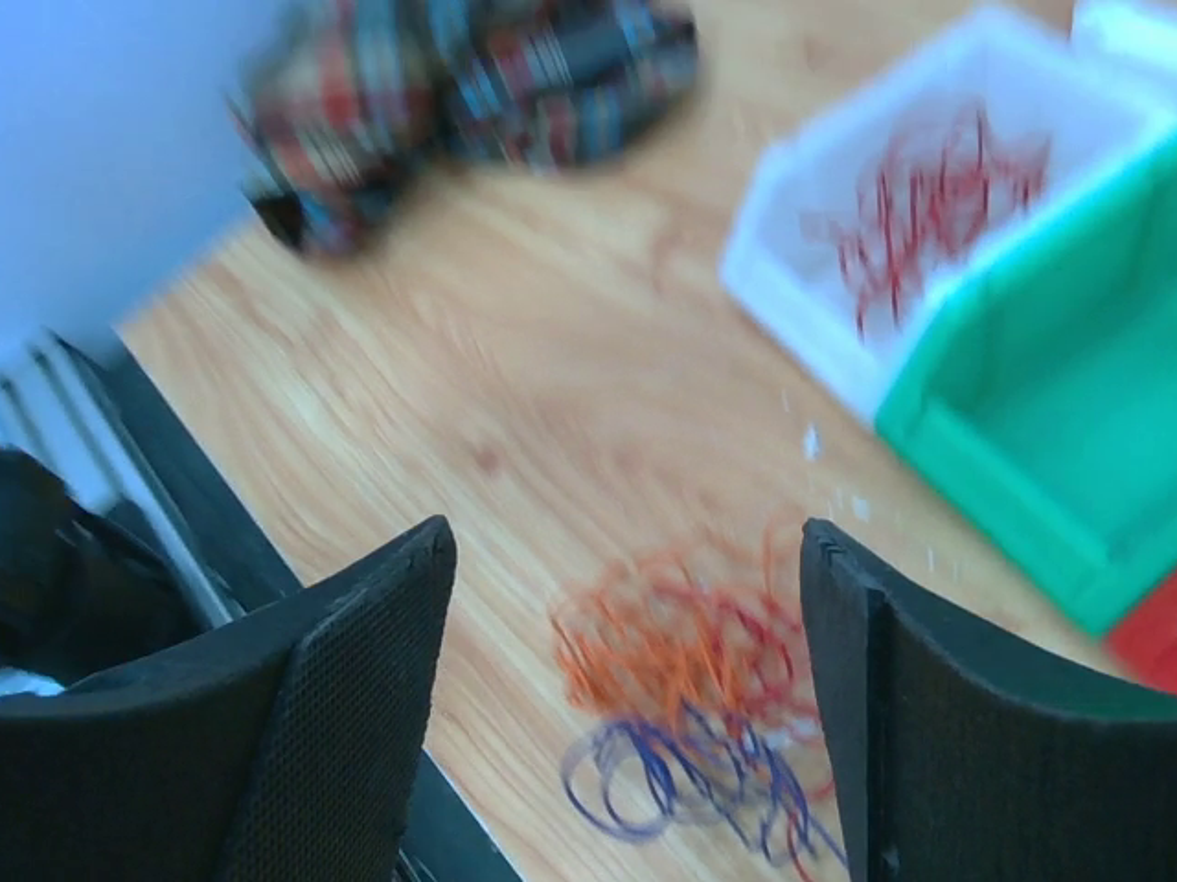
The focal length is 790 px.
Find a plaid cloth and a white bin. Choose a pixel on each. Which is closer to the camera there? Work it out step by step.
Plaid cloth: at (399, 81), depth ≈ 49.0 cm
White bin: at (1076, 118), depth ≈ 36.4 cm
Comparison: 36.4 < 49.0
Closer: white bin
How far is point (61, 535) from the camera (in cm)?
35.0
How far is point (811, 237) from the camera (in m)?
0.410
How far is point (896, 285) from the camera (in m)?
0.405
